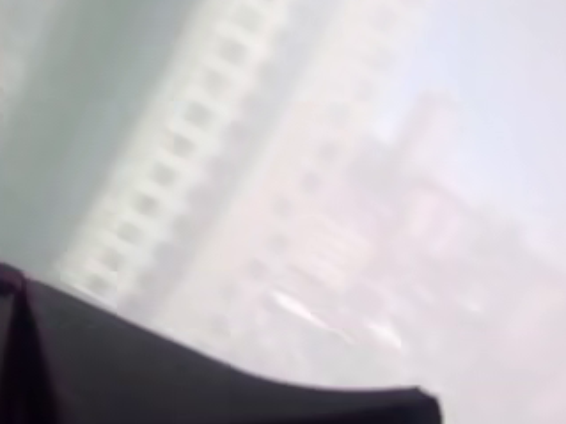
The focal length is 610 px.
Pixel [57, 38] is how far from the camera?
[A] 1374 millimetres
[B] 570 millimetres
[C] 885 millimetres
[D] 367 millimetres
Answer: [B] 570 millimetres
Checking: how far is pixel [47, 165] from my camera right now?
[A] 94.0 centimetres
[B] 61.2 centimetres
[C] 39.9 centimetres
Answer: [B] 61.2 centimetres
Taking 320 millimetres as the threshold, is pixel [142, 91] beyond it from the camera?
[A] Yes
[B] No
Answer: [A] Yes
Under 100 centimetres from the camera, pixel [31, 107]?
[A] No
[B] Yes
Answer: [B] Yes
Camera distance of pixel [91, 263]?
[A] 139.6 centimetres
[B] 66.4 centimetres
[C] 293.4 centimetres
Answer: [B] 66.4 centimetres
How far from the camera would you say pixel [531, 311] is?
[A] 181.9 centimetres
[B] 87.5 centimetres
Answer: [B] 87.5 centimetres
